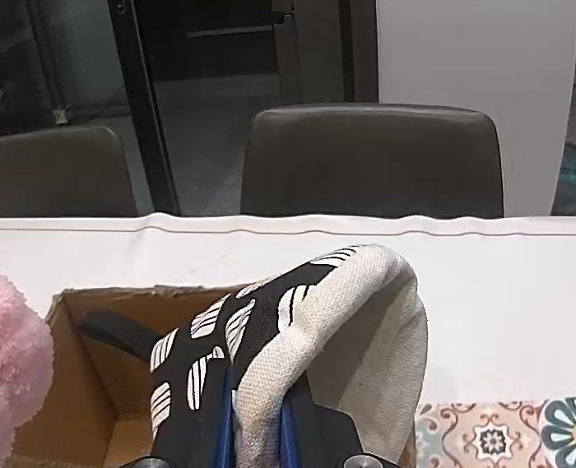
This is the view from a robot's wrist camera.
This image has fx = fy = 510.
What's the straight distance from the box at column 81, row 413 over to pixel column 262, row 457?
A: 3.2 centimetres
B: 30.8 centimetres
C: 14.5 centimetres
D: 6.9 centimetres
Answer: B
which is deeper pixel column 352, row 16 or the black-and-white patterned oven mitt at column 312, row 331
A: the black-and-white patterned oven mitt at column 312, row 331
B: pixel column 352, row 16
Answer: B
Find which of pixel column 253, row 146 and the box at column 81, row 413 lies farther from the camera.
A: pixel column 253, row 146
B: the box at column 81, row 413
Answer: A
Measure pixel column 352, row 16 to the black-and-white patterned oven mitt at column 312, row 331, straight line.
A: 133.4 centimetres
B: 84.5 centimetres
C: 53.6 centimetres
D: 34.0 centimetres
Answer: A
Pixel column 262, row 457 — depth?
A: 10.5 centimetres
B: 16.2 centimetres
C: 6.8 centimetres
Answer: A
